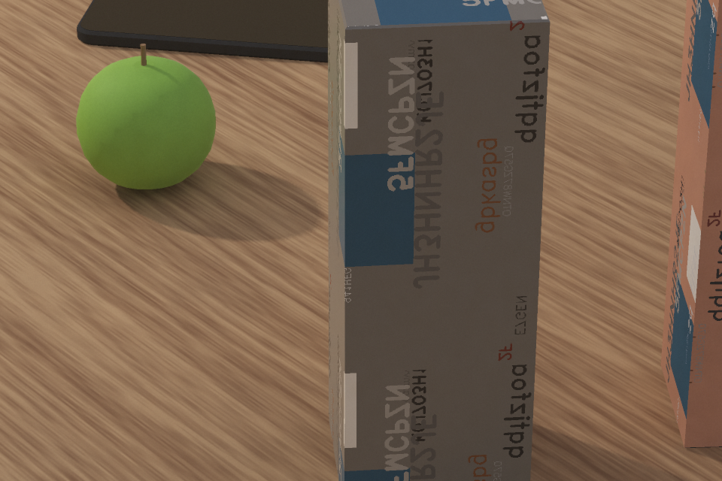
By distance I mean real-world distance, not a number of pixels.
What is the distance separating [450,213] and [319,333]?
19.2 centimetres

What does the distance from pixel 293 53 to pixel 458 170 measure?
0.428 metres

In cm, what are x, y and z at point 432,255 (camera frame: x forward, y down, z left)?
(94.0, 0.6, -2.5)

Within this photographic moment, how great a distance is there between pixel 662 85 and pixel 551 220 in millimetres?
155

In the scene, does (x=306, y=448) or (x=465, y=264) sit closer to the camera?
(x=465, y=264)

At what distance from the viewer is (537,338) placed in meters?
1.108

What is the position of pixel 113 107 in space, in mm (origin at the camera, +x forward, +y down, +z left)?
(1188, -60, 112)

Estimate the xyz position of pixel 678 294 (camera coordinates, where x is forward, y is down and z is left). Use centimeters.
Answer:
(104.0, 2.2, -12.6)

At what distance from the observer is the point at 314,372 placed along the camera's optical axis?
108.4 cm

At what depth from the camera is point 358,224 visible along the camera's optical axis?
0.931 m

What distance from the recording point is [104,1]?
1.388m

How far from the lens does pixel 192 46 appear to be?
1348 mm

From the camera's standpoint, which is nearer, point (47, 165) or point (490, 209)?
point (490, 209)

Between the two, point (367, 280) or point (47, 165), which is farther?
point (47, 165)

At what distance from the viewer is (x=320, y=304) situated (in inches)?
44.55

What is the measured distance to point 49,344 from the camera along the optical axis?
1102mm

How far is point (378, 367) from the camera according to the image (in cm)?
96.1

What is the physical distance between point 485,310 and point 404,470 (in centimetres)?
7.5

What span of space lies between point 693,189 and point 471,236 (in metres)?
0.110

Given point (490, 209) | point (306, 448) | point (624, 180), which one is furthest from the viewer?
point (624, 180)

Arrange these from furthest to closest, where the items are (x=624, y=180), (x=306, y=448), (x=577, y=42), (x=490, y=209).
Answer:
(x=577, y=42)
(x=624, y=180)
(x=306, y=448)
(x=490, y=209)

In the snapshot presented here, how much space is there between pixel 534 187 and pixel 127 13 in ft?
1.608

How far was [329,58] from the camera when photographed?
968 mm
